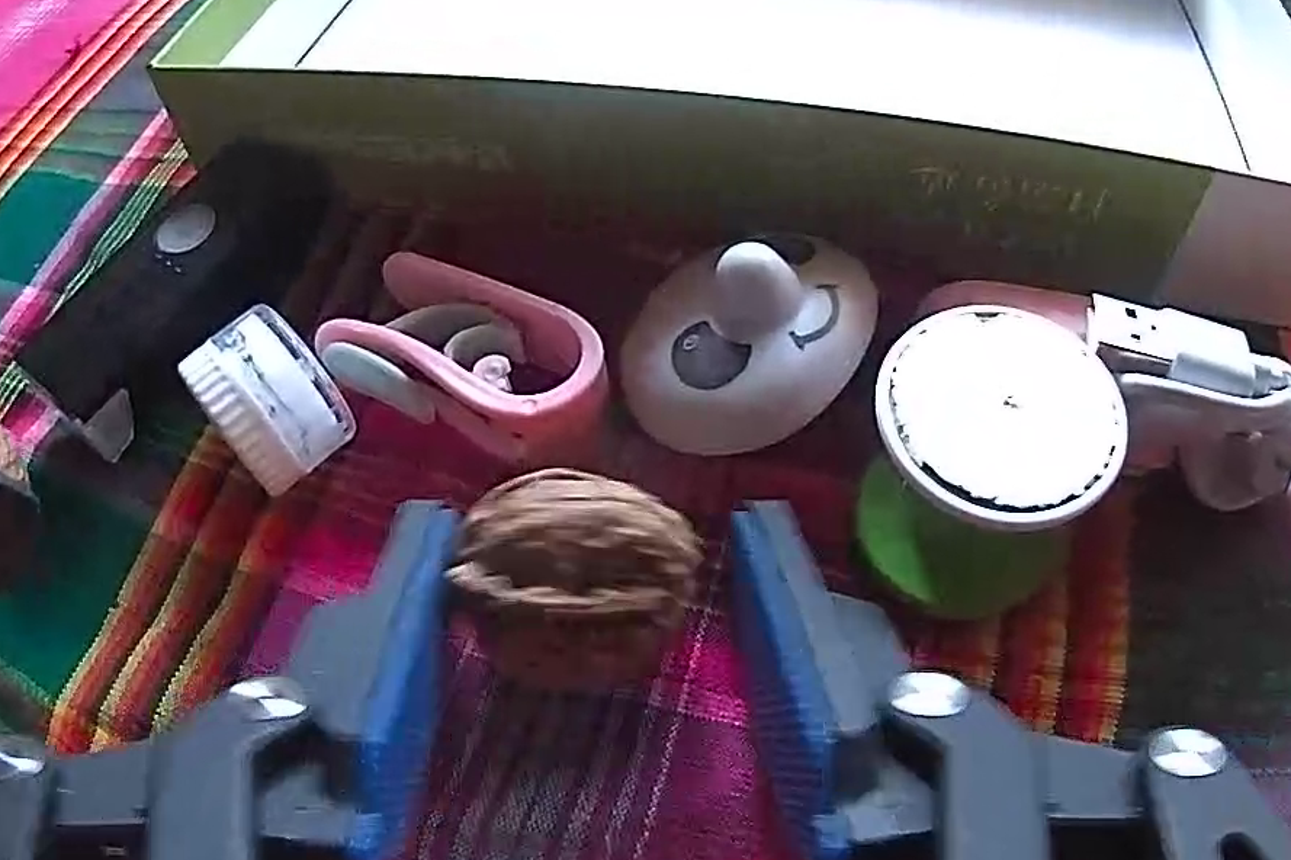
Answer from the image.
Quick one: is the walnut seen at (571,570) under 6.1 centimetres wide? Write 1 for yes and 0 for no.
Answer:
1
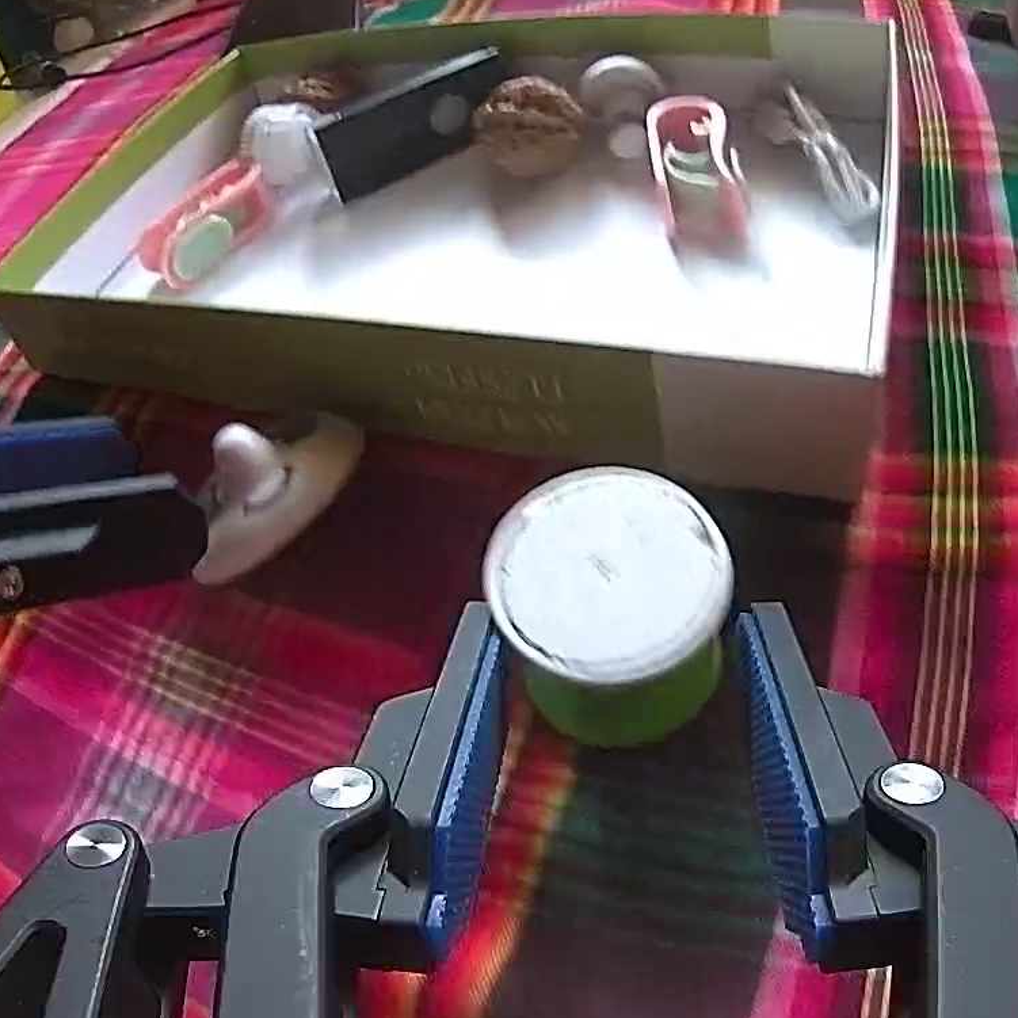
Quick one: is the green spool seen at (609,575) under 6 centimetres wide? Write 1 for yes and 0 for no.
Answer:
1
